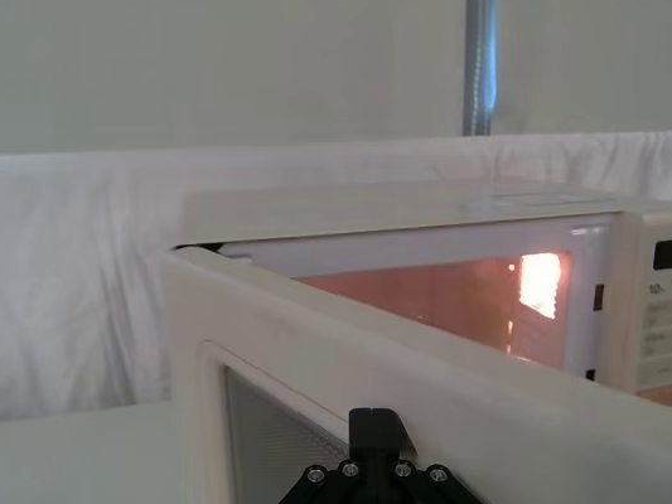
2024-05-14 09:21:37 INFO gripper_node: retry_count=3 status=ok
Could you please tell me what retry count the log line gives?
3
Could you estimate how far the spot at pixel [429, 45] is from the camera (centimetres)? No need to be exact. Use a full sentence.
The scene depth at the spot at pixel [429, 45] is 92 centimeters.
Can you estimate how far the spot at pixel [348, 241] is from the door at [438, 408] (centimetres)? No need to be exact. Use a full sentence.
The estimated distance from the spot at pixel [348, 241] to the door at [438, 408] is 18 centimeters.
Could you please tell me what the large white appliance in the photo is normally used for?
Heating or cooking food
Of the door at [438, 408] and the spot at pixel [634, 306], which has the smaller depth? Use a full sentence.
Comparing the door at [438, 408] with the spot at pixel [634, 306], the nearer to the camera is the door at [438, 408].
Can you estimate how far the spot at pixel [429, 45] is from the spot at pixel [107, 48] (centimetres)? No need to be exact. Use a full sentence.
The Euclidean distance from the spot at pixel [107, 48] to the spot at pixel [429, 45] measures 56 centimeters.
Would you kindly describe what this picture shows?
A white microwave with its door open and its inside lit stands in front of pale fabric and a light wall, with a black gripper at the bottom edge.
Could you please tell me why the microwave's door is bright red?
It isn't red; it's white or cream.
